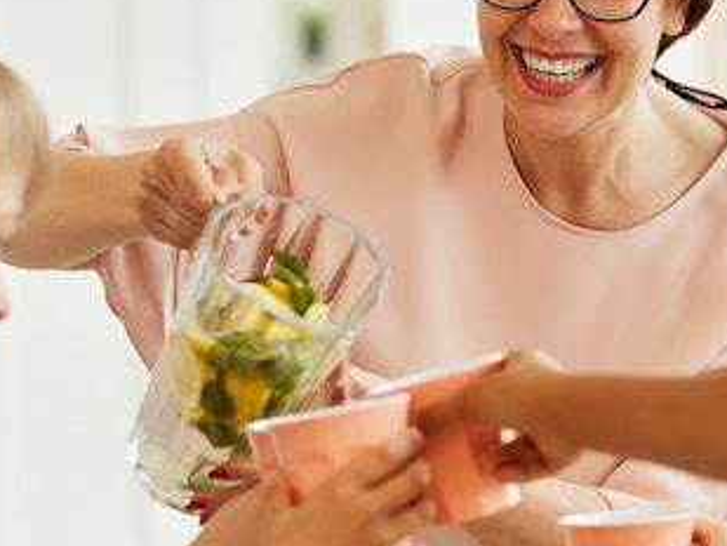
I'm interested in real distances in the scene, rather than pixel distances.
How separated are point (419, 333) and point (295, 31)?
2.16 metres

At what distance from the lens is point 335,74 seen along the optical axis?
208cm

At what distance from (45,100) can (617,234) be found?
167cm

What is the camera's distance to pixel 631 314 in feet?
6.42

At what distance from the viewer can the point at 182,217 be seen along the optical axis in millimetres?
1729

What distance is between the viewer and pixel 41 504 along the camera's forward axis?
3457 millimetres

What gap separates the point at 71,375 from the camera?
11.2 feet

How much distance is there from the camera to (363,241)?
1.55 meters

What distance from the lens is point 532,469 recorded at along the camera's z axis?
4.54ft

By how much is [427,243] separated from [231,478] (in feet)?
1.62

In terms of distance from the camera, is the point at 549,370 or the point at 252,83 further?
the point at 252,83

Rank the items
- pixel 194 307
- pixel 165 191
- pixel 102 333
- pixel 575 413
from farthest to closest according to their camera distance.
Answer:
pixel 102 333 > pixel 165 191 > pixel 194 307 > pixel 575 413

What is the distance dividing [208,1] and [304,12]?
0.61m

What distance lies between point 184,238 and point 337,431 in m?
0.51

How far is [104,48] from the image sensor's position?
3.44 meters

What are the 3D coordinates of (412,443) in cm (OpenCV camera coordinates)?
(3, 11, 129)

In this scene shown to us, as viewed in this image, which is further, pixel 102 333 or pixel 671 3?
pixel 102 333

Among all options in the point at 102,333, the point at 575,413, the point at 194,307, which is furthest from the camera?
the point at 102,333

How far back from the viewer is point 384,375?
194 cm

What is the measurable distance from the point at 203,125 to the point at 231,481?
0.58 meters

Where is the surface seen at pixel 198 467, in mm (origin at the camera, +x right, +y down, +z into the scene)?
(-126, 149, 1543)

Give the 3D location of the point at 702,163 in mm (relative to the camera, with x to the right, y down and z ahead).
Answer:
(345, -111, 2031)

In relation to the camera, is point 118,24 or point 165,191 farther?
point 118,24
